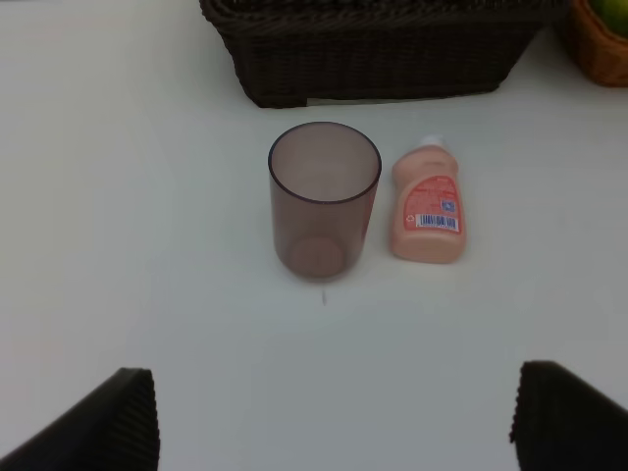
<question>Seen from the camera, in which direction would pushing the mauve cup sideways never bring it nearer to the pink bottle located at x=428, y=231: left or right?</question>
<answer>left</answer>
<question>Suppose the mauve cup was accidentally set down in the pink bottle located at x=428, y=231's spot. To return it, should it go right or left in this view?</question>
<answer>left</answer>
